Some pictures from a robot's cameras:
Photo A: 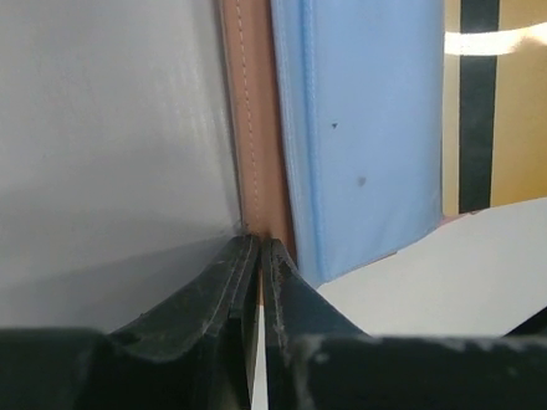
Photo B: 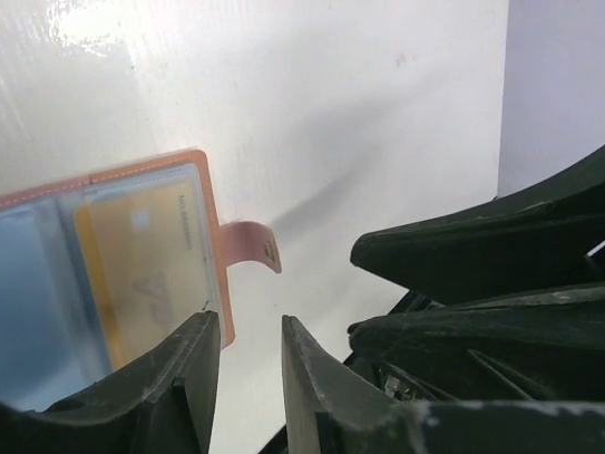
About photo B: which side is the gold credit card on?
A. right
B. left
B
